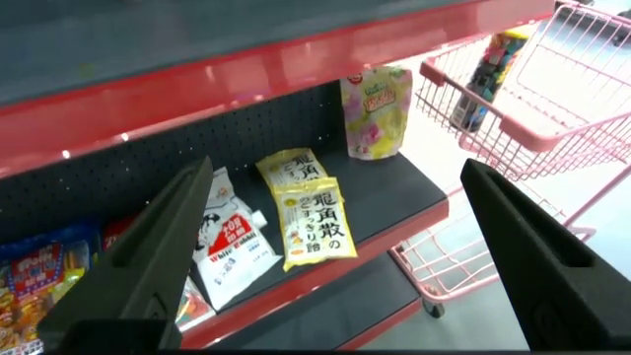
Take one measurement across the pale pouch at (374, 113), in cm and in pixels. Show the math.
Physical span ≈ 14.8 cm
Opposite edges: (344, 116), (408, 110)
Span in the image = √((408 - 344)² + (116 - 110)²) = 64 px
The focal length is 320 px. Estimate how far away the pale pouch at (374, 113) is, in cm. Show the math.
Depth = focal length · physical span / span in the image = 320 · 14.8 / 64 = 74.0 cm
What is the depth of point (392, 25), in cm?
29.0
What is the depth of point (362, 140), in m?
0.723
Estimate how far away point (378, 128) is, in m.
0.713
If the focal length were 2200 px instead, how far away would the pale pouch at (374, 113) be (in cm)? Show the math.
Depth = focal length · physical span / span in the image = 2200 · 14.8 / 64 = 508.8 cm
